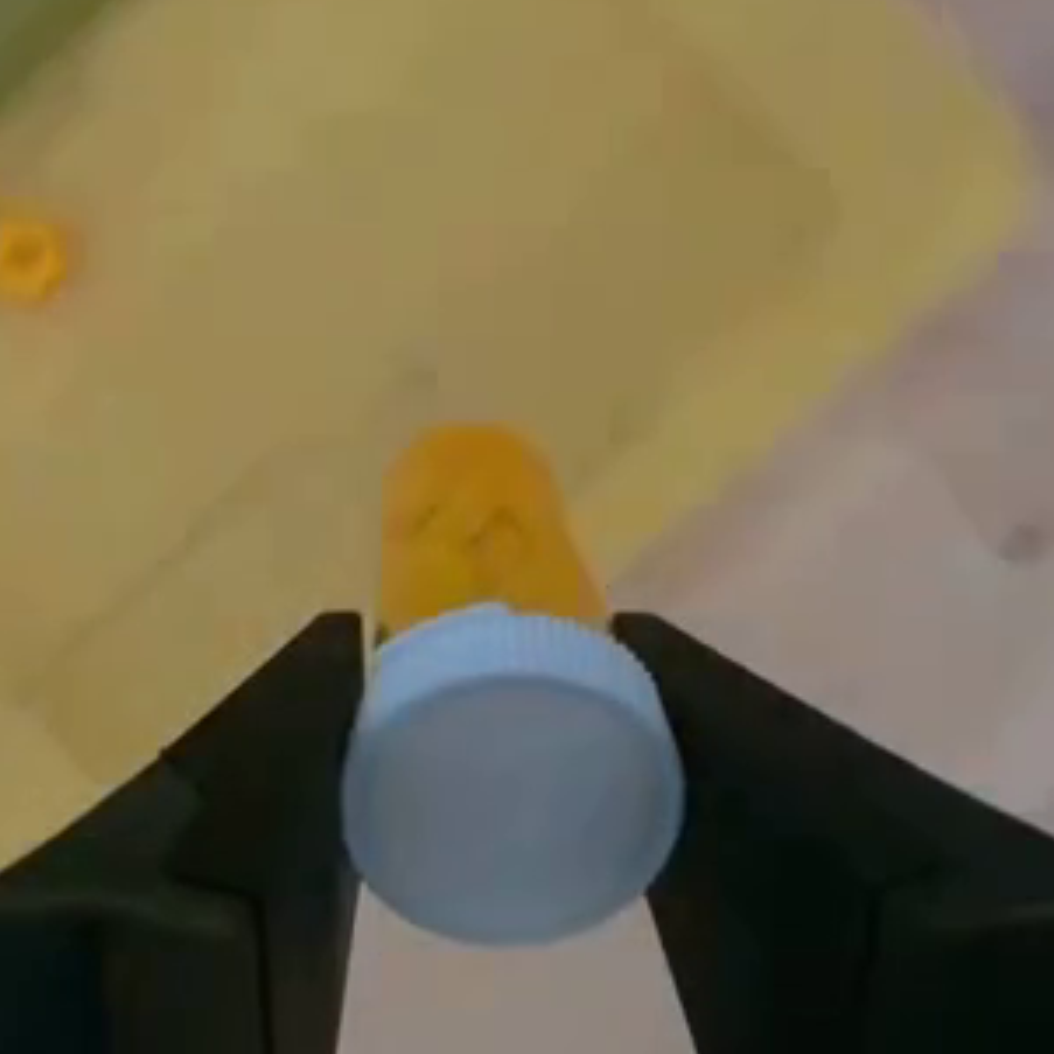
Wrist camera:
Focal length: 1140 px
Prompt: For my lab report, what is the width of the round white cap at [509, 775] (cm)?
Response: roughly 2.4 centimetres

Prompt: How far from the round white cap at [509, 775] is the yellow bin at [502, 134] (cm)?
Response: roughly 21.7 centimetres

Prompt: Quick one: the yellow bin or the round white cap at [509, 775], which is farther out from the camera?
Response: the yellow bin

